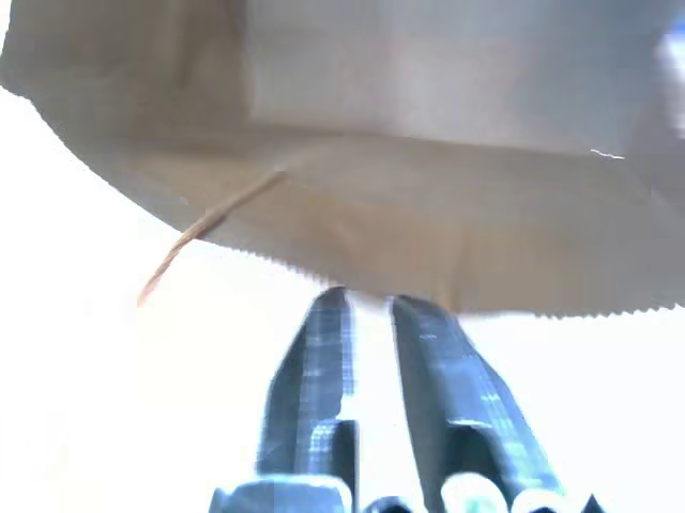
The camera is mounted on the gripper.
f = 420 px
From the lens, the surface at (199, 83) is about 7.9 in away.
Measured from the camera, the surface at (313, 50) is 7.9 in away.
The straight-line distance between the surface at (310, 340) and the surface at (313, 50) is 6.8 in.
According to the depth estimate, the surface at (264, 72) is 8.1 in from the camera.
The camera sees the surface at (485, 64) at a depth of 7.4 in.
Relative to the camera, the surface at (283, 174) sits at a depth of 7.1 in.
